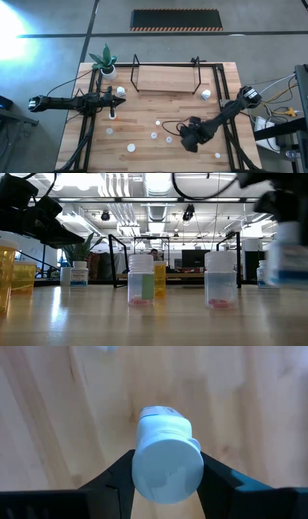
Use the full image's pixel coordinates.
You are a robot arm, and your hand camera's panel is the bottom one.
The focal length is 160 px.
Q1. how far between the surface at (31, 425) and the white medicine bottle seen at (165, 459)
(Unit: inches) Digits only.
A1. 6.9

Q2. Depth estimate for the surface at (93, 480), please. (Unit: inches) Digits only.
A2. 2.5

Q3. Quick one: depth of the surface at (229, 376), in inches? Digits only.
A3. 7.3

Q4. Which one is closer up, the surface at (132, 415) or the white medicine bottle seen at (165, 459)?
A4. white medicine bottle seen at (165, 459)

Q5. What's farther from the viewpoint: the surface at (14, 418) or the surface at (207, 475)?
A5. surface at (14, 418)

